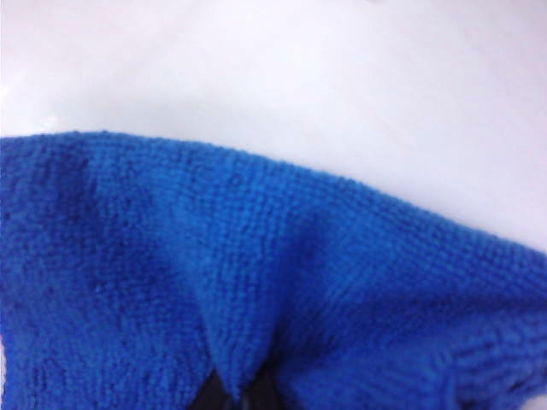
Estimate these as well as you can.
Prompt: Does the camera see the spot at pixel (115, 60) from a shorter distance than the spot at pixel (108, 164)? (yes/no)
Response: no

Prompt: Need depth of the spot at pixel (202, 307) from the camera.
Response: Along the camera's viewing axis, the spot at pixel (202, 307) is 0.094 meters out.

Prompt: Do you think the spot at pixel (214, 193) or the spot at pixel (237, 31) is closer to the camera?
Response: Between the spot at pixel (214, 193) and the spot at pixel (237, 31), the one closer to the camera is the spot at pixel (214, 193).

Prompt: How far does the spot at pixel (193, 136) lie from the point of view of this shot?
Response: In camera coordinates, the spot at pixel (193, 136) has a depth of 0.116 meters.

